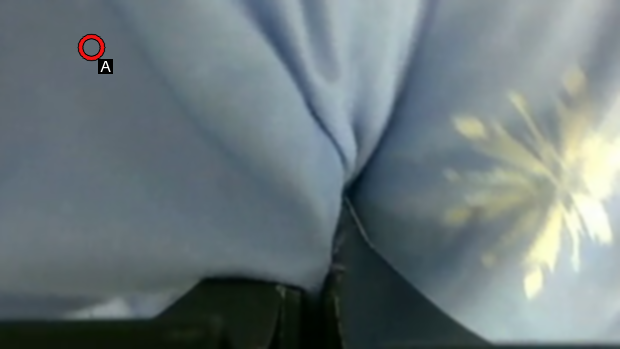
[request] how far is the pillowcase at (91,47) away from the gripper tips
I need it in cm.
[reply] approx. 6.3 centimeters
